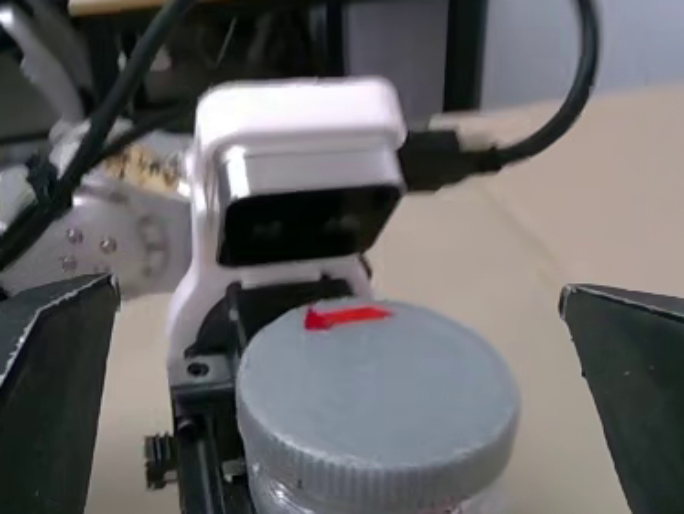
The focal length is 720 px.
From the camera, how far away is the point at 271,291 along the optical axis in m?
0.192

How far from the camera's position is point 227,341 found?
18.7cm

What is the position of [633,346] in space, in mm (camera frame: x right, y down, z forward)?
(35, 11, 90)

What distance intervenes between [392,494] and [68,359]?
0.054 metres

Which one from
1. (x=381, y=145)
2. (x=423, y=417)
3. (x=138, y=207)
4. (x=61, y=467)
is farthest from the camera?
(x=138, y=207)

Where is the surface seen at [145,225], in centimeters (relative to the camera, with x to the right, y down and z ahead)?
(-7.8, -1.2, 28.1)

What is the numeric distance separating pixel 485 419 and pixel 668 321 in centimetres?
3.9

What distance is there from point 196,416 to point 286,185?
5.8cm

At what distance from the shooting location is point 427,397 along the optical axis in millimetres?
119

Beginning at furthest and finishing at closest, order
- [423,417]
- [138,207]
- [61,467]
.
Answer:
1. [138,207]
2. [423,417]
3. [61,467]

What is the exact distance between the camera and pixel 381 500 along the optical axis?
10.9 centimetres

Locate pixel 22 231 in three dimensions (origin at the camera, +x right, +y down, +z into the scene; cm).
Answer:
(-11.0, -0.9, 24.2)

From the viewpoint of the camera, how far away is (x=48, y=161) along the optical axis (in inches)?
10.90

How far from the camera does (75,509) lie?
81mm

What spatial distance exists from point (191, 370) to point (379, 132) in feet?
0.248

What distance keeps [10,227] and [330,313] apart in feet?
0.558

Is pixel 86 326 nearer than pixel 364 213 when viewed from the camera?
Yes

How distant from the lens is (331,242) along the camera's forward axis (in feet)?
0.612

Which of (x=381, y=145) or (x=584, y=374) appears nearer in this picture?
(x=584, y=374)

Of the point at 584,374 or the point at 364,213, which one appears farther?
the point at 364,213

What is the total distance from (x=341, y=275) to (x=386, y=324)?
2.19 inches

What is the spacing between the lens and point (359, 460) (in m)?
0.109

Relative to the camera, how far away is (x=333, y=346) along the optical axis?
0.136m
